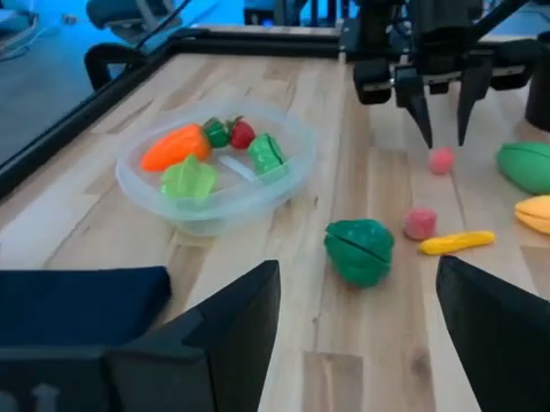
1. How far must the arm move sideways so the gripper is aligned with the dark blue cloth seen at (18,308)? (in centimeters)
It's 21.7 centimeters left.
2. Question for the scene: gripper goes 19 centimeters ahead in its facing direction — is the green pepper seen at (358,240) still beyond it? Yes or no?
No.
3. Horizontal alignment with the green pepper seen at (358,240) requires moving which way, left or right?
Right for the green pepper seen at (358,240).
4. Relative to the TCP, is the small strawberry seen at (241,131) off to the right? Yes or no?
No.
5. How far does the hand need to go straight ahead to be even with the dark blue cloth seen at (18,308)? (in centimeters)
About 11.5 centimeters along the axis.
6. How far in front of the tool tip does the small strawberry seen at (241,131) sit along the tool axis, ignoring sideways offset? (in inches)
Roughly 12.4 inches.
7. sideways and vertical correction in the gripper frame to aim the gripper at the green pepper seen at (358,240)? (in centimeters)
It's 1.5 centimeters right and 5.6 centimeters down.
